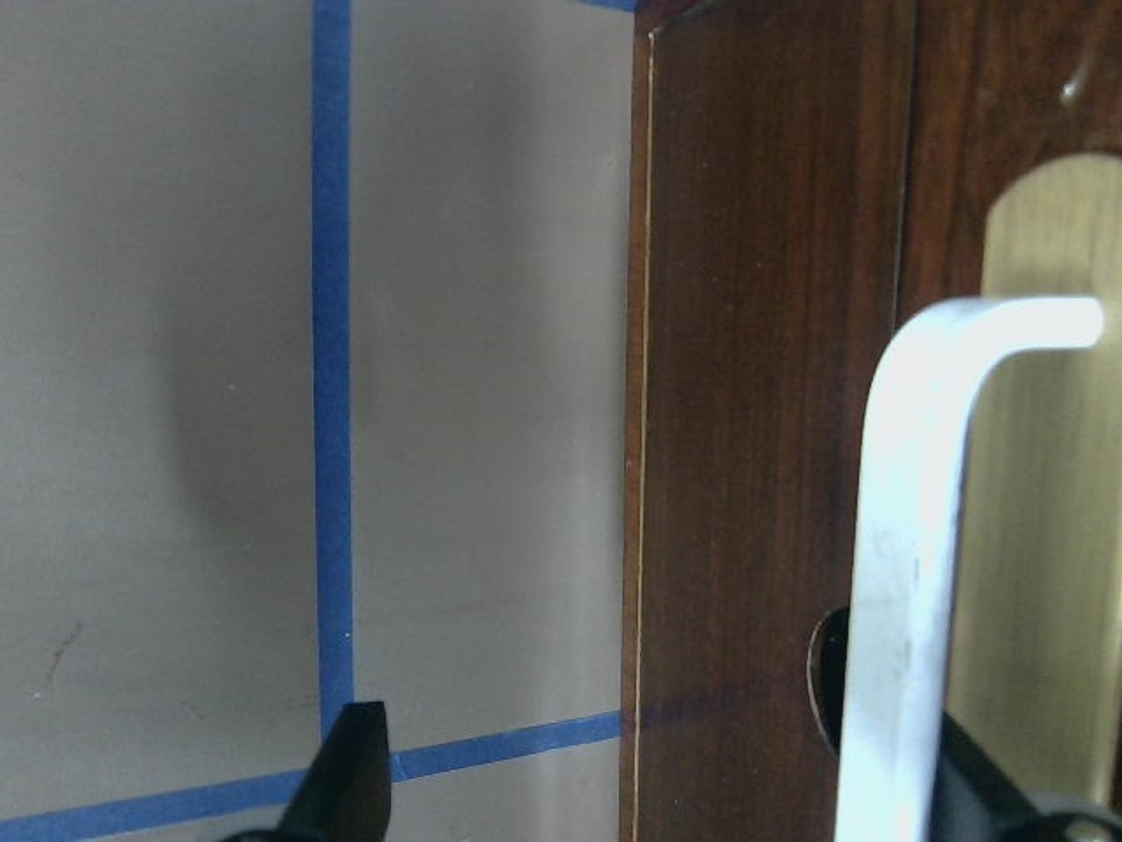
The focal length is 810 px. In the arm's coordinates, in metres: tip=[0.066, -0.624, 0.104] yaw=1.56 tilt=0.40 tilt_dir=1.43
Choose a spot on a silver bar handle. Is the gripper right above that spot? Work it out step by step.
Silver bar handle: at (903, 562)
Going straight down, the gripper lands at: (474, 559)
Error right in the picture ≈ 0.018 m
Error up in the picture ≈ 0.044 m
Picture right, in the arm's axes = (cos(yaw), sin(yaw)) = (cos(1.56), sin(1.56)) = (0.011, 1.000)
Picture up, in the arm's axes = (-sin(yaw), cos(yaw)) = (-1.000, 0.011)
Move = error right × picture right + error up × picture up = 0.018 × (0.011, 1.000) + 0.044 × (-1.000, 0.011) = (-0.044, 0.018) m
Target = tip + move = (0.066, -0.624) + (-0.044, 0.018) = (0.022, -0.606) m
Distance to move = √((-0.044)² + 0.018²) = 0.048 m
Lined up (within 0.02 m)? 0.048 ≥ 0.02, so no
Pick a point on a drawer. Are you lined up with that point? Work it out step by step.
Drawer: at (1035, 106)
Going straight down, the gripper lands at: (474, 559)
Error right in the picture ≈ 0.056 m
Error up in the picture ≈ 0.112 m
Picture right, in the arm's axes = (cos(yaw), sin(yaw)) = (cos(1.56), sin(1.56)) = (0.011, 1.000)
Picture up, in the arm's axes = (-sin(yaw), cos(yaw)) = (-1.000, 0.011)
Move = error right × picture right + error up × picture up = 0.056 × (0.011, 1.000) + 0.112 × (-1.000, 0.011) = (-0.111, 0.057) m
Target = tip + move = (0.066, -0.624) + (-0.111, 0.057) = (-0.045, -0.567) m
Distance to move = √((-0.111)² + 0.057²) = 0.125 m
Lined up (within 0.02 m)? 0.125 ≥ 0.02, so no
